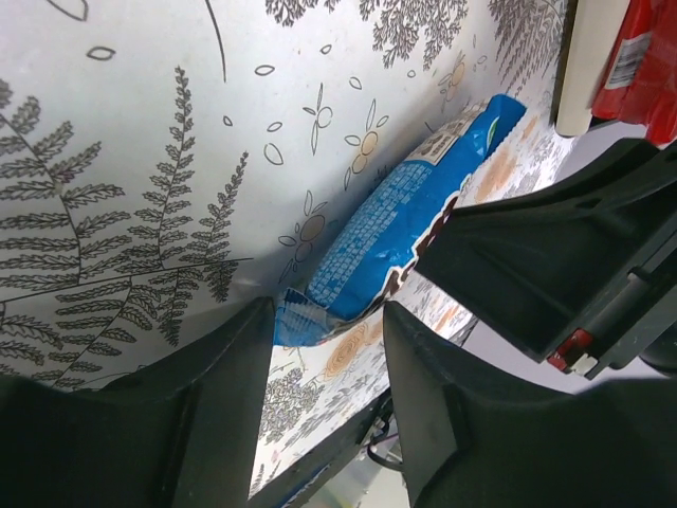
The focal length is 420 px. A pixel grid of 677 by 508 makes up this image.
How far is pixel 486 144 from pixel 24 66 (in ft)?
0.479

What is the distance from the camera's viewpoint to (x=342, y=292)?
133 mm

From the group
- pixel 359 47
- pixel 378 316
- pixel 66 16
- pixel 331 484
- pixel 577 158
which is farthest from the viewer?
pixel 577 158

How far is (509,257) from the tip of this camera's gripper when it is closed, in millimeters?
82

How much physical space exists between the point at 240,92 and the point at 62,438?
0.078 m

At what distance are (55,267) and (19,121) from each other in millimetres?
29

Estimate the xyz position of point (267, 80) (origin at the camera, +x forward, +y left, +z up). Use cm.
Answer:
(9.8, 1.5, 4.2)

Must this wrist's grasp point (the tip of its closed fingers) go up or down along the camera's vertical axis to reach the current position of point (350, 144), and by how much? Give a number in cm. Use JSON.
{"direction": "up", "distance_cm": 5.6}

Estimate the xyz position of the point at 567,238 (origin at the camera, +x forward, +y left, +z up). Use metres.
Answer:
(0.165, -0.095, 0.008)

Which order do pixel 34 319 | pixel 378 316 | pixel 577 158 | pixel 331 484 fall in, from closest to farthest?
pixel 34 319, pixel 378 316, pixel 331 484, pixel 577 158

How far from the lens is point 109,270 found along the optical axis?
9.2 centimetres

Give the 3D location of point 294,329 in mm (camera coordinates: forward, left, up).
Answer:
(146, 12, -25)

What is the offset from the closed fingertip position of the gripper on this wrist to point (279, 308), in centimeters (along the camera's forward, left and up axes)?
(0.1, 1.7, 0.0)

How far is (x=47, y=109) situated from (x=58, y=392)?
1.97 inches

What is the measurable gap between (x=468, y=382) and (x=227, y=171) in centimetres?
7.3

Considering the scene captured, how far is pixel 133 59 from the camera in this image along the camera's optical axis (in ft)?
0.238

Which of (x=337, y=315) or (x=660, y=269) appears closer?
(x=337, y=315)

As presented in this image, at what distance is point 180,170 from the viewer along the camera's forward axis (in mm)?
93

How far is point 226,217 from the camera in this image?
11.2 cm

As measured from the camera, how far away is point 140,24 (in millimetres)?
70

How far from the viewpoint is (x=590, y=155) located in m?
0.622

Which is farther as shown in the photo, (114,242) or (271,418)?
(271,418)

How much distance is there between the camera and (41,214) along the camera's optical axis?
7.4cm

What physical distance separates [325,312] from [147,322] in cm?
5.3

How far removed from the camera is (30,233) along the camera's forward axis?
74 millimetres

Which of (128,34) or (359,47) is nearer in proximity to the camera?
(128,34)

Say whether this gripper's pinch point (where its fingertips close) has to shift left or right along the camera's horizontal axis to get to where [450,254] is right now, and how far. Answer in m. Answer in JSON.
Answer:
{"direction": "right", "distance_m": 0.053}
